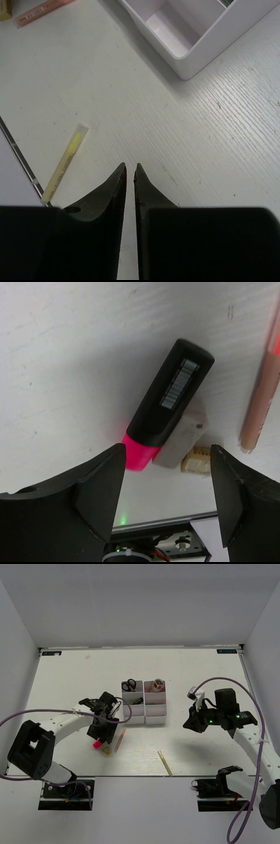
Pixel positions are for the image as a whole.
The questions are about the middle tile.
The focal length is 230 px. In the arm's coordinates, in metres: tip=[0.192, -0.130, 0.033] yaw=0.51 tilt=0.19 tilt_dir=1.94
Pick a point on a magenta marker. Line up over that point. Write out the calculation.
Magenta marker: pixel (168, 401)
Spot straight below the gripper: (167, 438)
Error right in the picture ≈ 0.001 m
Error up in the picture ≈ 0.030 m
Picture right, in the arm's axes = (cos(yaw), sin(yaw)) = (cos(0.51), sin(0.51)) = (0.873, 0.488)
Picture up, in the arm's axes = (-sin(yaw), cos(yaw)) = (-0.488, 0.873)
Move = error right × picture right + error up × picture up = 0.001 × (0.873, 0.488) + 0.030 × (-0.488, 0.873) = (-0.014, 0.027) m
Goal = tip + move = (0.192, -0.130) + (-0.014, 0.027) = (0.178, -0.103) m
Distance to move = √((-0.014)² + 0.027²) = 0.030 m
Lined up before the move (within 0.02 m)? 0.030 ≥ 0.02, so no
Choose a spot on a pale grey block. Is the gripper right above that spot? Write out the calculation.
Pale grey block: pixel (182, 438)
Spot straight below the gripper: (167, 438)
Error right in the picture ≈ 0.011 m
Error up in the picture ≈ -0.004 m
Picture right, in the arm's axes = (cos(yaw), sin(yaw)) = (cos(0.51), sin(0.51)) = (0.873, 0.488)
Picture up, in the arm's axes = (-sin(yaw), cos(yaw)) = (-0.488, 0.873)
Move = error right × picture right + error up × picture up = 0.011 × (0.873, 0.488) + (-0.004) × (-0.488, 0.873) = (0.012, 0.002) m
Goal = tip + move = (0.192, -0.130) + (0.012, 0.002) = (0.204, -0.128) m
Distance to move = √(0.012² + 0.002²) = 0.012 m
Lined up (within 0.02 m)? 0.012 < 0.02, so yes
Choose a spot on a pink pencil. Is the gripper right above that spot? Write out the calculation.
Pink pencil: pixel (267, 393)
Spot straight below the gripper: (167, 438)
Error right in the picture ≈ 0.062 m
Error up in the picture ≈ 0.033 m
Picture right, in the arm's axes = (cos(yaw), sin(yaw)) = (cos(0.51), sin(0.51)) = (0.873, 0.488)
Picture up, in the arm's axes = (-sin(yaw), cos(yaw)) = (-0.488, 0.873)
Move = error right × picture right + error up × picture up = 0.062 × (0.873, 0.488) + 0.033 × (-0.488, 0.873) = (0.038, 0.059) m
Goal = tip + move = (0.192, -0.130) + (0.038, 0.059) = (0.230, -0.071) m
Distance to move = √(0.038² + 0.059²) = 0.070 m
Lined up (within 0.02 m)? 0.070 ≥ 0.02, so no
